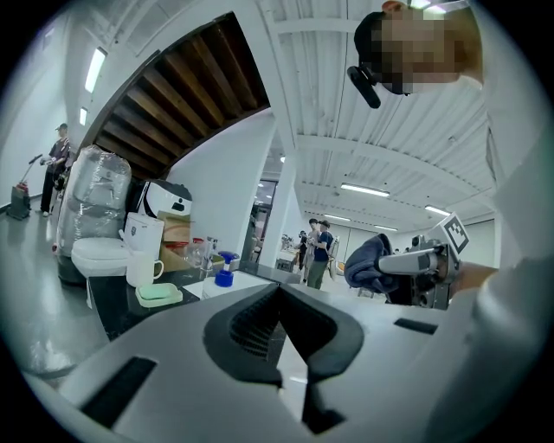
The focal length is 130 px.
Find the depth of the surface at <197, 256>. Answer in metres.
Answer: around 1.203 metres
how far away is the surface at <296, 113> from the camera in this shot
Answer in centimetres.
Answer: around 157.3 centimetres
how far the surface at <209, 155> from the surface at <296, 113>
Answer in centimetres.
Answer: around 139.2 centimetres
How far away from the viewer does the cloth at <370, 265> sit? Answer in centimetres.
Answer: around 15.0 centimetres
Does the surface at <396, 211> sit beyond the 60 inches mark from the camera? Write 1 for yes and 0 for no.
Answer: 1
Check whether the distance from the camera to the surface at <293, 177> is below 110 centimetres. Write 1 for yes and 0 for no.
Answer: 0
